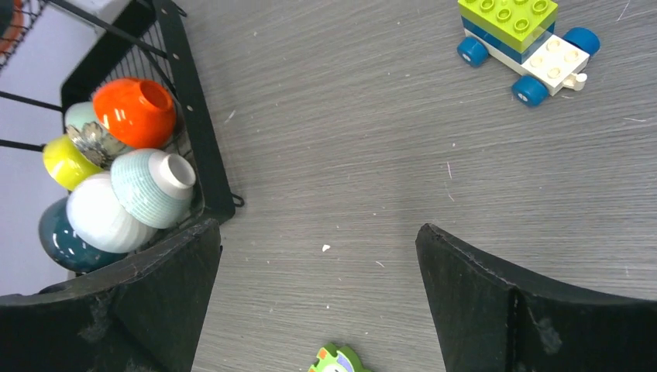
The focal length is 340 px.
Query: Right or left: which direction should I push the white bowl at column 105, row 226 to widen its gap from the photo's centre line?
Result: left
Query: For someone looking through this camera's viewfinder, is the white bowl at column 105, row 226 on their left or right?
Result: left
